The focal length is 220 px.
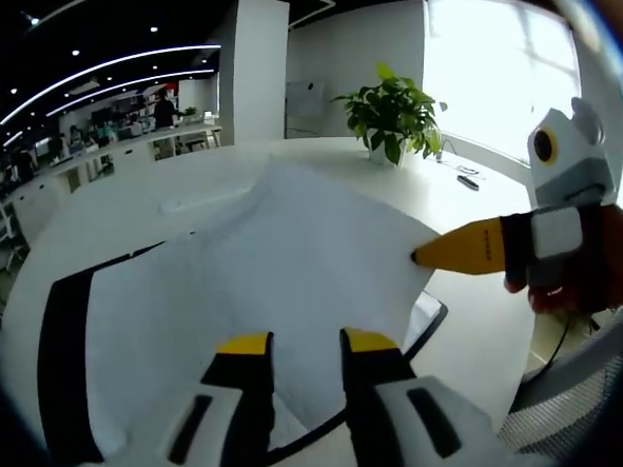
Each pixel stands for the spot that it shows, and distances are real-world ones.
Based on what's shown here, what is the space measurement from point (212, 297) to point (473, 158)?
2357 mm

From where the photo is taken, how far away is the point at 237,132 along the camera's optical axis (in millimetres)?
2474

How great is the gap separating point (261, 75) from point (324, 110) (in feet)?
3.437

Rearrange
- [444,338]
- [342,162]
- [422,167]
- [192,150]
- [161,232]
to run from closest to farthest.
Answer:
[444,338] < [161,232] < [342,162] < [422,167] < [192,150]

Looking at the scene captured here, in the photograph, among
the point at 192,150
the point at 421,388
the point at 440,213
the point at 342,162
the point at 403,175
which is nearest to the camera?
the point at 421,388

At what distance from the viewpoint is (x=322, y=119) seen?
2975 millimetres

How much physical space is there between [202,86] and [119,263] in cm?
729.4

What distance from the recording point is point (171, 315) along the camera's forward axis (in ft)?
0.597

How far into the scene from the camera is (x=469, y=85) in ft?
4.600

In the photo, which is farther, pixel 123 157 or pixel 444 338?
pixel 123 157

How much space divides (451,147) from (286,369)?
2.303 metres

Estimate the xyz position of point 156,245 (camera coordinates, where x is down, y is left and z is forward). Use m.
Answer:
(0.019, 0.242, 0.287)

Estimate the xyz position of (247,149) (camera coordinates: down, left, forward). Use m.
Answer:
(-0.365, 0.277, 0.886)

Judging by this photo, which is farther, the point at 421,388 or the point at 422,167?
the point at 422,167

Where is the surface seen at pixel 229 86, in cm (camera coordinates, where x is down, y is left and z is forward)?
(-183.2, 101.6, 220.1)

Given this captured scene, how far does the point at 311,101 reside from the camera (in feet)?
9.603

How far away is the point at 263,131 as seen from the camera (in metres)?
2.704

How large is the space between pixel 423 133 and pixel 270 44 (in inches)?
104.90

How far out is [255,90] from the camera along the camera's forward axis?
232.1 centimetres

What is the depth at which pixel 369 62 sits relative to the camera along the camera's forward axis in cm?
210.9

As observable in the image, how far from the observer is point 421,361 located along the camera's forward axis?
0.165m

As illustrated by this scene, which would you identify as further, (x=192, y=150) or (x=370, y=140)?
(x=192, y=150)

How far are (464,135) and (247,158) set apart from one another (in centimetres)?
210.8
